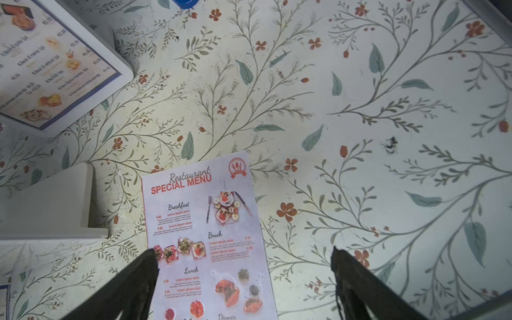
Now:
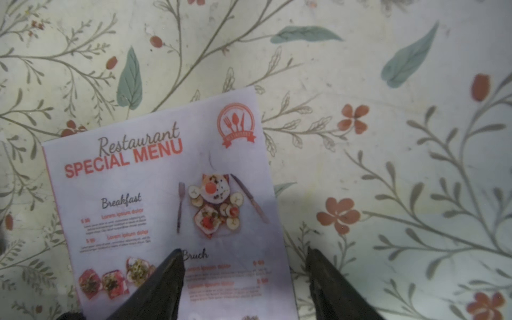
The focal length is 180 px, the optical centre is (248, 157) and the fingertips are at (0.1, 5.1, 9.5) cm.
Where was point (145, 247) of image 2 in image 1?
[189, 231]
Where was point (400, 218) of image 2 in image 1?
[316, 212]
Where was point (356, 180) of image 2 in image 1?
[294, 193]
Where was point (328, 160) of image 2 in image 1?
[280, 184]
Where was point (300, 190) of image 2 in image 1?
[268, 199]
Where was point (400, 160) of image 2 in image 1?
[313, 184]
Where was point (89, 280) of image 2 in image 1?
[156, 252]
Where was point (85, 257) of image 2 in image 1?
[156, 238]
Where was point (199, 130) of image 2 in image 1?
[220, 170]
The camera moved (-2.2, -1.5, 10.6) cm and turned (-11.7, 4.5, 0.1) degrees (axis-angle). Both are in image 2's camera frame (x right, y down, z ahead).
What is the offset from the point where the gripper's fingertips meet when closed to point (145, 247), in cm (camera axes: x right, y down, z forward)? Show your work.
In image 1: (189, 231)
Lens distortion: small
Corrected for the turn = (189, 231) rotated by (11.7, -4.5, -0.1) degrees = (177, 192)
Disparity in y = 192 - 247 = -55 px
Pixels from centre = 192 - 157 = 35 px
Depth = (focal length * move down - pixels from centre * move ahead) / disparity = (180 * (-1.5) - 35 * 10.6) / (-55) = (-270 - 371) / (-55) = -641 / (-55) = 11.7 cm
Right of the camera ~ -6.7 cm
Down from the camera ~ 5.5 cm
From the fingertips = (right, down, depth) - fingertips = (-6.7, 5.5, 11.7) - (0.1, 5.1, 9.5) = (-6.8, 0.4, 2.2) cm
Between the fingers? no
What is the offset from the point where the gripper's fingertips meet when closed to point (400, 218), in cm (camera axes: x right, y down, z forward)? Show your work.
In image 1: (316, 212)
Lens distortion: small
Corrected for the turn = (316, 212) rotated by (11.7, -4.5, -0.1) degrees = (298, 173)
Disparity in x = 298 - 400 = -102 px
Pixels from centre = 298 - 248 = 50 px
Depth = (focal length * move right - pixels from centre * move ahead) / disparity = (180 * (-2.2) - 50 * 10.6) / (-102) = (-396 - 530) / (-102) = -926 / (-102) = 9.1 cm
Right of the camera ~ 7.8 cm
Down from the camera ~ 2.9 cm
From the fingertips = (right, down, depth) - fingertips = (7.8, 2.9, 9.1) - (0.1, 5.1, 9.5) = (7.7, -2.2, -0.4) cm
Between the fingers? no
